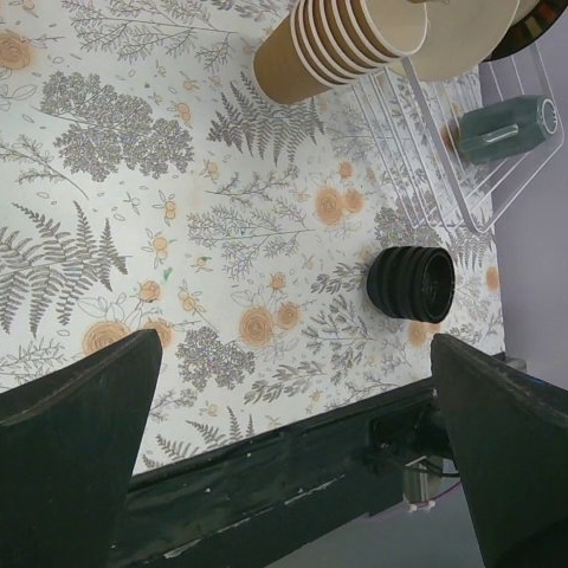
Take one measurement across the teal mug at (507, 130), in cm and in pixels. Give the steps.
Physical size ≈ 7.5 cm
Edge pixels: (499, 103), (515, 154)
Size in the image = √((515 − 499)² + (154 − 103)²) = 53 px
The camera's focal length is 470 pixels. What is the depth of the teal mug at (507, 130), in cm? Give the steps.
Distance = focal length × physical size / size in the image = 470 × 7.5 / 53 = 66.5 cm
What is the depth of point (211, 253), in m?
0.45
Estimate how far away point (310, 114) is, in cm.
53.4
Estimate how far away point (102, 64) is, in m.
0.39
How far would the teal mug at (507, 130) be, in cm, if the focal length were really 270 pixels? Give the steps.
Distance = focal length × physical size / size in the image = 270 × 7.5 / 53 = 38.2 cm
